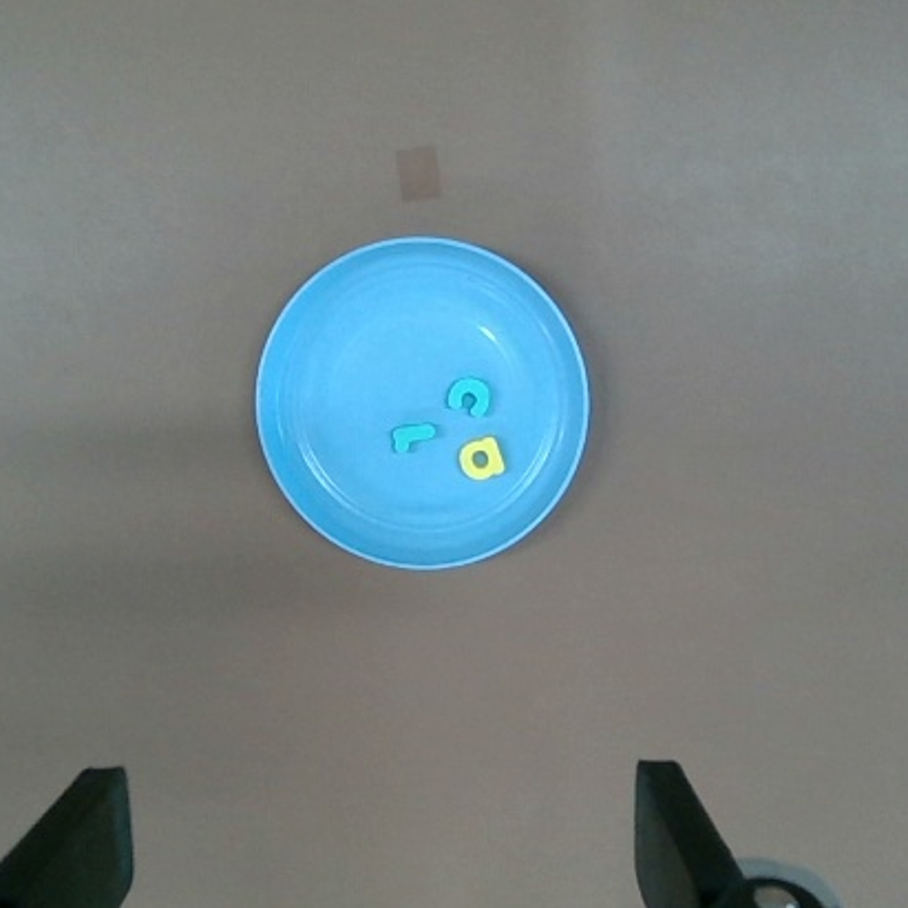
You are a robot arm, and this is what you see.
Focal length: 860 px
Input: How much further along its pointing direction must the tool tip go to reach the level of the blue plate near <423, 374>?
Output: 36.4 cm.
Input: Are you pointing at the blue plate closely enough that the miss is under 5 cm? Yes or no?
Output: No.
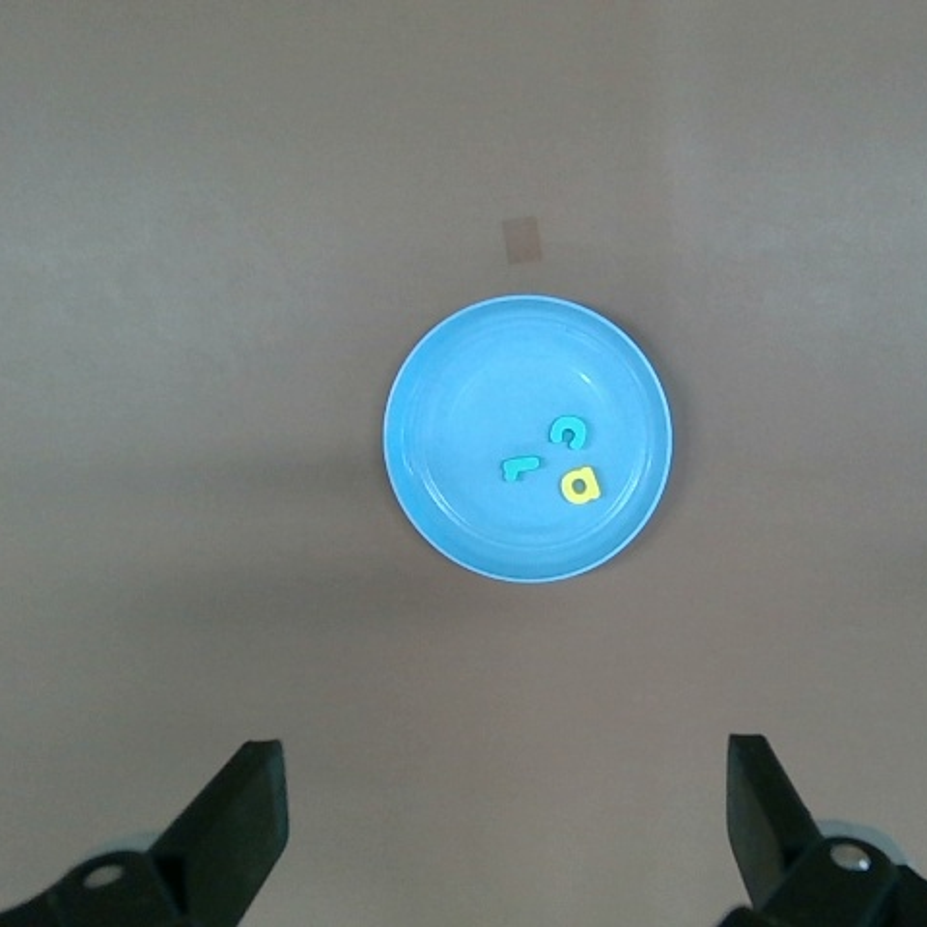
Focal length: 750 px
Input: How much further along its pointing direction must the tool tip go to reach the level of the blue plate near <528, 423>?
Output: 36.8 cm.
Input: Are you pointing at the blue plate closely enough that the miss is under 3 cm? Yes or no?
Output: No.
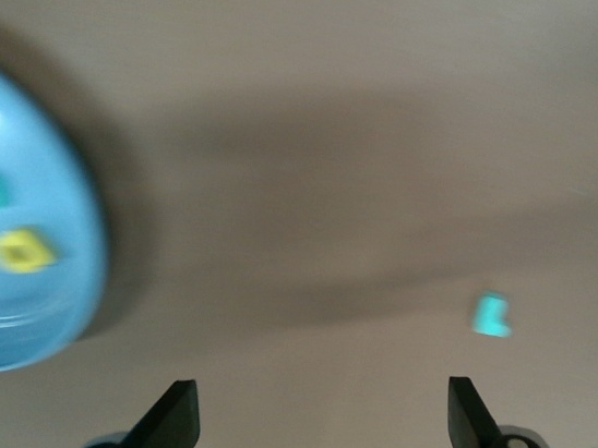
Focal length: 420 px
Input: How much further along its pointing direction must the tool tip go to reach the level of the blue plate near <55, 255>?
Output: 7.5 cm.
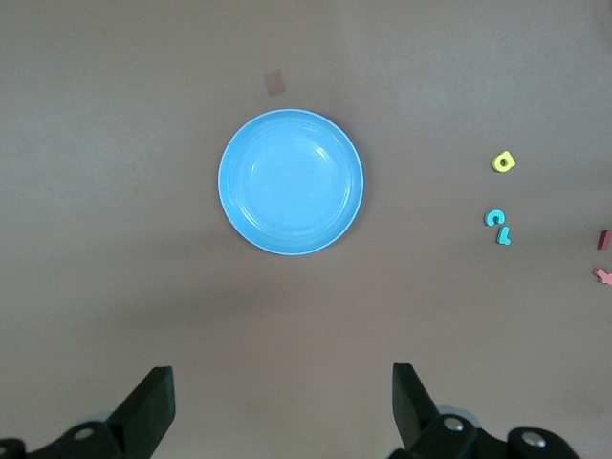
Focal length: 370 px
Input: How much further along its pointing direction must the tool tip go to reach the level of the blue plate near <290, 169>?
Output: 36.3 cm.
